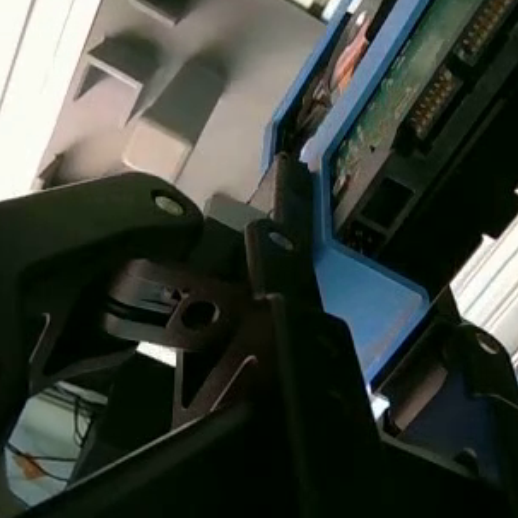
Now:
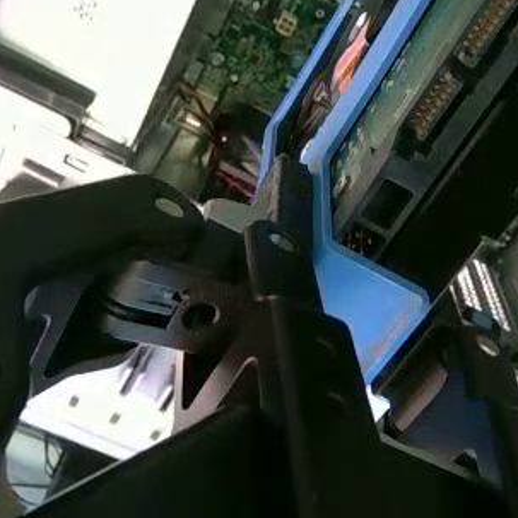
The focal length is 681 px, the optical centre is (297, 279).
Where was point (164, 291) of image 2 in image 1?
moved
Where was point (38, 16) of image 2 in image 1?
out of view
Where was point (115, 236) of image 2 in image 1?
on the gripper
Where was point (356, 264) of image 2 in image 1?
moved
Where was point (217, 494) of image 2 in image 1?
on the gripper
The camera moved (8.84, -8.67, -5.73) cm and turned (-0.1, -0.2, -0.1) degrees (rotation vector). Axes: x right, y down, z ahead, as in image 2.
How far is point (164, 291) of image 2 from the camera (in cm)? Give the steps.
Same point in image 1: it moved, so can't triangulate
Depth by eye ≈ 10.7 cm
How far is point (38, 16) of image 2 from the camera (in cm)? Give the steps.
Same point in image 1: out of view, so can't triangulate
Depth by eye ≈ 28.3 cm
